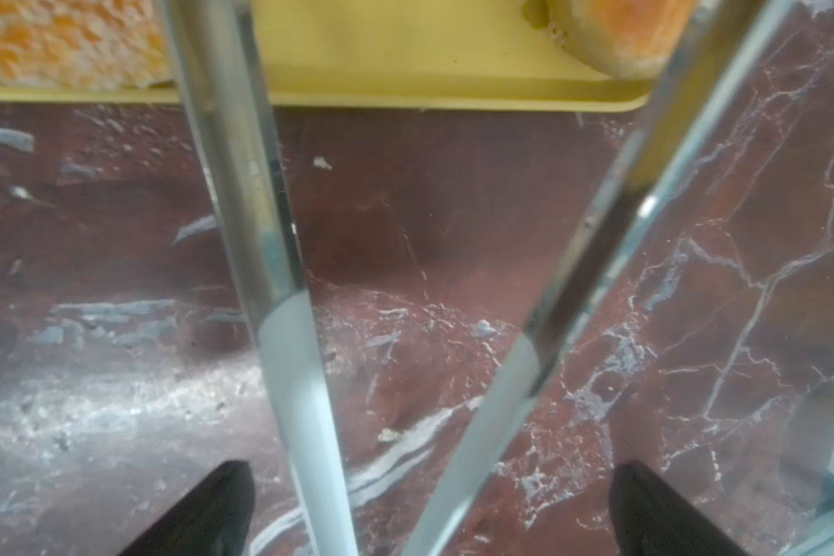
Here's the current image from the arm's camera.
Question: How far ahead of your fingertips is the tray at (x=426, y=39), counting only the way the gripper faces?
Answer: 7.4 cm

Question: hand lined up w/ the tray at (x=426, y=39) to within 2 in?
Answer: nope

